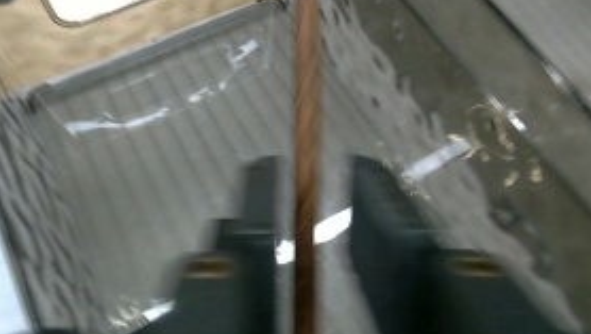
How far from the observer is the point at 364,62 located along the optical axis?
0.707 ft

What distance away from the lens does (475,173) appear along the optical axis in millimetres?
177

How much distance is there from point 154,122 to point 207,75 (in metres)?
0.04

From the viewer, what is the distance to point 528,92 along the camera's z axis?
0.17 meters

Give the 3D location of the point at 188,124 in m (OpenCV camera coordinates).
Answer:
(-0.054, -0.021, 0.229)

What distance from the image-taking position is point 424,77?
7.13 inches

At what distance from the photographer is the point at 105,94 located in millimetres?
234

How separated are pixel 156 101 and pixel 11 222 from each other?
11.7 centimetres

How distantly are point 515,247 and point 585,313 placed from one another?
0.098 ft

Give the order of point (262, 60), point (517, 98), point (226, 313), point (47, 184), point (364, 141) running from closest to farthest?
point (226, 313) < point (517, 98) < point (47, 184) < point (364, 141) < point (262, 60)

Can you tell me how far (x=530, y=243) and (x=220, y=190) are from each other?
129 millimetres

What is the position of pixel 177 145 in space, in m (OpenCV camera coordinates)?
(-0.058, -0.010, 0.224)

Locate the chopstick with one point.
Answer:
(307, 120)

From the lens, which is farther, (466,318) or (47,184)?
(47,184)

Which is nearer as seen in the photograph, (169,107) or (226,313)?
(226,313)

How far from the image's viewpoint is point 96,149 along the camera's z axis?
0.723 feet

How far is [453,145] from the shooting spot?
0.599 ft

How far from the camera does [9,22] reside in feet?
0.64
